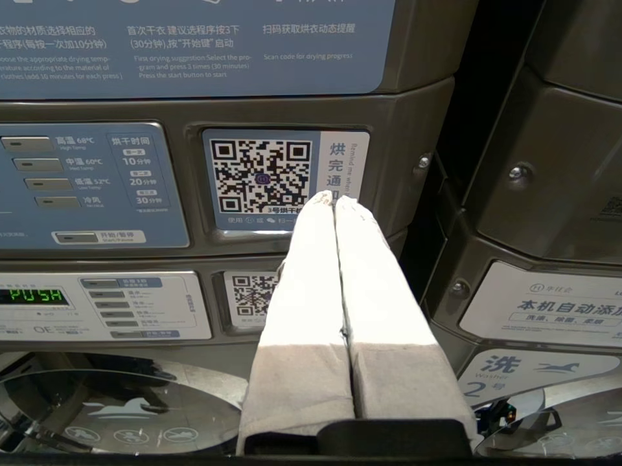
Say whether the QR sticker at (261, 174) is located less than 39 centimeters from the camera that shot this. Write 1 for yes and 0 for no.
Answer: 1
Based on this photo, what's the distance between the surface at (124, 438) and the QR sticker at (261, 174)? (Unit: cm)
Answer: It's about 57.0 centimeters.
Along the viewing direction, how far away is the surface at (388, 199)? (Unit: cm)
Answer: Estimated at 29.8 centimeters.
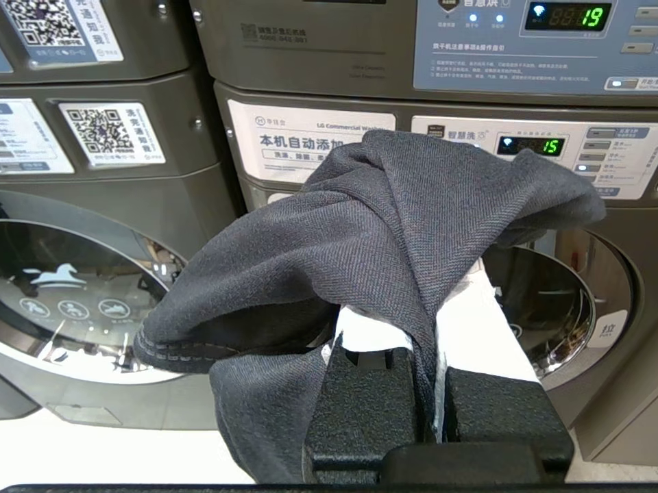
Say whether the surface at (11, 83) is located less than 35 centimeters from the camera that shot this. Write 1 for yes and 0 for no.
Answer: 0
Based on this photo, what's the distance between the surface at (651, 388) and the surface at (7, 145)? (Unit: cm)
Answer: It's about 113.4 centimeters.
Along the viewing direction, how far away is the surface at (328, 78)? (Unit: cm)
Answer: Estimated at 45.6 centimeters.
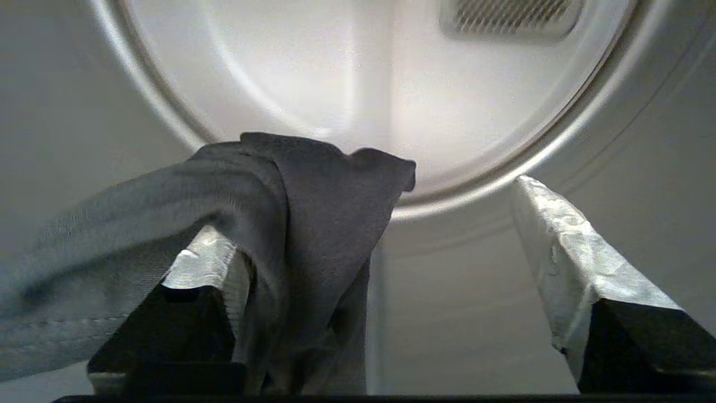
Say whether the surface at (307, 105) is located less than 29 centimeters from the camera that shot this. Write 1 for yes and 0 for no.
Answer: 0
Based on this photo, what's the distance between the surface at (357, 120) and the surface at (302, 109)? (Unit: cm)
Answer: It's about 8.4 centimeters.
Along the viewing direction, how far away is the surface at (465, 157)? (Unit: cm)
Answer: Estimated at 55.2 centimeters.
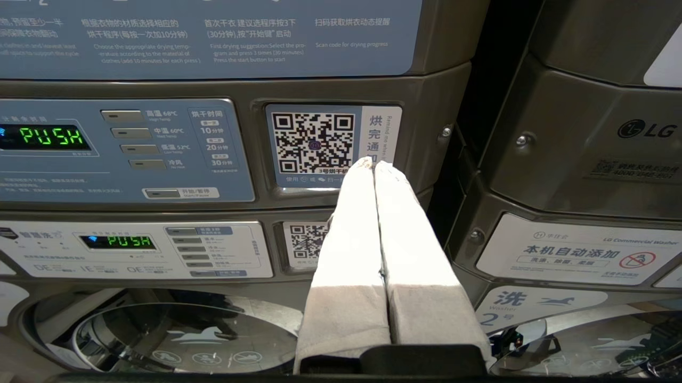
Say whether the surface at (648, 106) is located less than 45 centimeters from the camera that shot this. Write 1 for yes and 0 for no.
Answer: 1
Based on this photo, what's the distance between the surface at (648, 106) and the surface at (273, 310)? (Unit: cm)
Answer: It's about 47.0 centimeters.
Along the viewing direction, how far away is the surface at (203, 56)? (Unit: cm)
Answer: Estimated at 21.3 centimeters.
